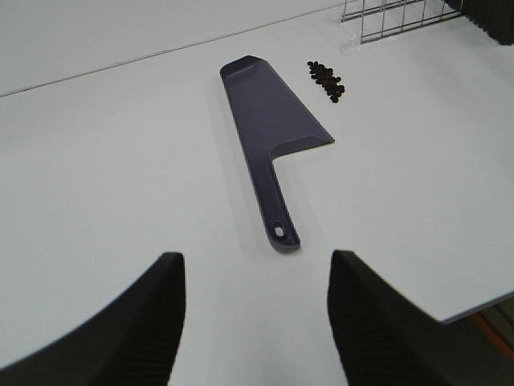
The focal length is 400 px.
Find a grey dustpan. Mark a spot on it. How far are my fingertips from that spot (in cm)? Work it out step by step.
Where the fingertips would meet: pixel (255, 279), depth ≈ 12.1 cm
Grey dustpan: pixel (271, 138), depth ≈ 51.9 cm
Forward = object depth - fingertip depth = 51.9 - 12.1 = 39.8 cm
Right of the fingertips ≈ 2.2 cm
Down from the fingertips ≈ -8.0 cm
Straight-line distance = √(forward² + right² + down²) = √(39.8² + 2.2² + (-8.0)²) = 40.7 cm
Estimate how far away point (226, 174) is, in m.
0.49
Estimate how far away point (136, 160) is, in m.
0.53
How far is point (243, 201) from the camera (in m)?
0.46
